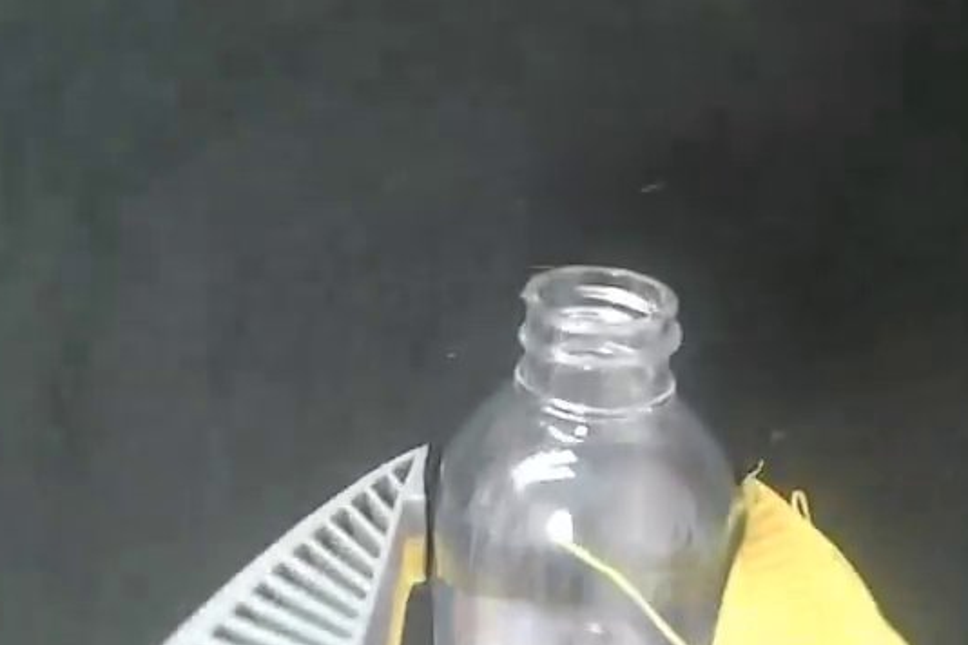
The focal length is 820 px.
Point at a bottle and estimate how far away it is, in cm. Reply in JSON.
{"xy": [584, 524], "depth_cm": 10.6}
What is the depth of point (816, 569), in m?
0.10
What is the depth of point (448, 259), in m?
0.15
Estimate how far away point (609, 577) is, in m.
0.11
